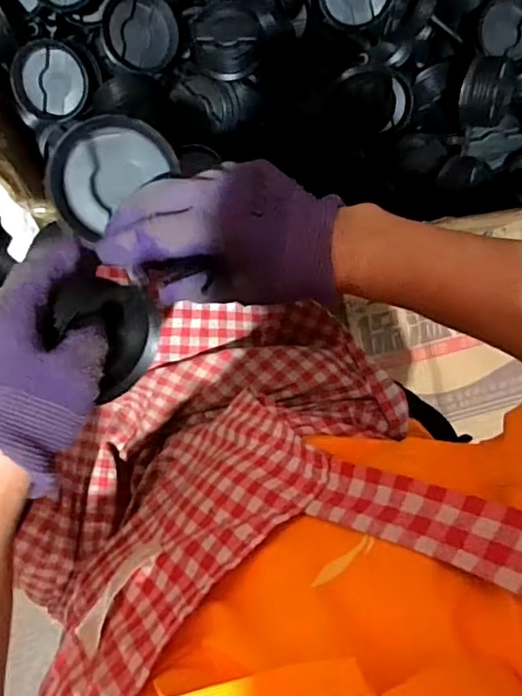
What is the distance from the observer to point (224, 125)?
1.829 ft

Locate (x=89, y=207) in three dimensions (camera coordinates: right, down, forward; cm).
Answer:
(-10.5, -8.6, 32.4)

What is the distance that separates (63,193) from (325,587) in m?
0.26

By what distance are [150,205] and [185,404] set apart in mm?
196

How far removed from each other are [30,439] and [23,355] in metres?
0.04

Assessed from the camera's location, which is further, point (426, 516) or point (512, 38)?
point (512, 38)

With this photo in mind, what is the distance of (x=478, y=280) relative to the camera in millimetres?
302

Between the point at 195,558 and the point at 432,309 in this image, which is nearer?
the point at 195,558

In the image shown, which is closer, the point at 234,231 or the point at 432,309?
the point at 234,231

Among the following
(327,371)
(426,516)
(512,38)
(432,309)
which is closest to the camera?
(426,516)

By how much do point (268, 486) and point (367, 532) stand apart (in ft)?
0.23

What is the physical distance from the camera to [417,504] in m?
0.22

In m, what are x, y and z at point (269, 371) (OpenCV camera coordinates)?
(0.006, 0.018, 0.430)

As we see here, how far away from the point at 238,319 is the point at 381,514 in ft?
0.82

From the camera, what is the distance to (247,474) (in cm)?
30.0

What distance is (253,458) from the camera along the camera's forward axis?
311mm

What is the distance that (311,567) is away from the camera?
0.23 metres

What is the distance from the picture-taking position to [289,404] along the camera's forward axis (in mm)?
451

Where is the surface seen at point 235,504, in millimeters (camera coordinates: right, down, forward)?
(-14, 82, 292)

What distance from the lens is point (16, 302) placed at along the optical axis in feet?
0.89

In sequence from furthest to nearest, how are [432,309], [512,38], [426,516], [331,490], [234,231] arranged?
1. [512,38]
2. [432,309]
3. [234,231]
4. [331,490]
5. [426,516]

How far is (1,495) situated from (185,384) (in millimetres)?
190

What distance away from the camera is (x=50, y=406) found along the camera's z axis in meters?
0.27
